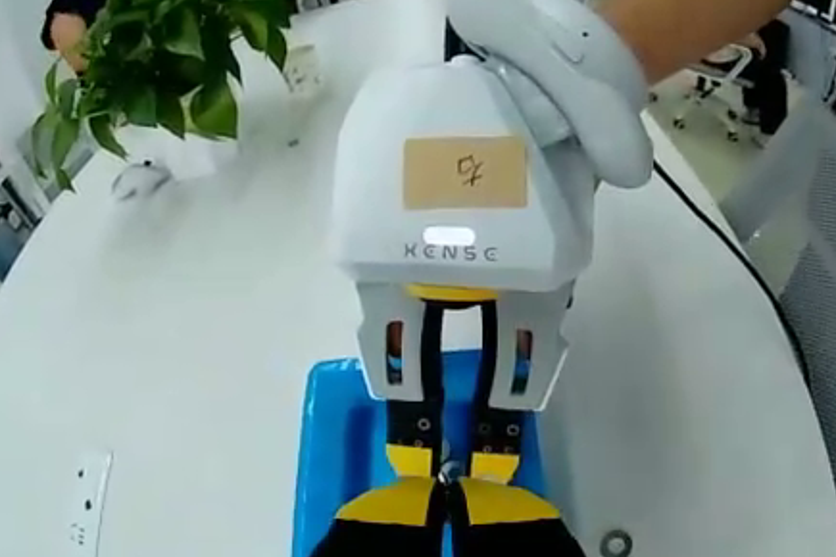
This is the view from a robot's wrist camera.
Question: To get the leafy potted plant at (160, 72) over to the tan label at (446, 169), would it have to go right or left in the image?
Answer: right

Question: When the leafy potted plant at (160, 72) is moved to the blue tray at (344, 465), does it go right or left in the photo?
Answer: right

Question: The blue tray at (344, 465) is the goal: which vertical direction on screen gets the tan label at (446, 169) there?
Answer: down

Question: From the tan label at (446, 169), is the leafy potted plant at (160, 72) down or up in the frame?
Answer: up

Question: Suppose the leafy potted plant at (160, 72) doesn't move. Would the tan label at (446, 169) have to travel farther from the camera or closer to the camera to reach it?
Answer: farther

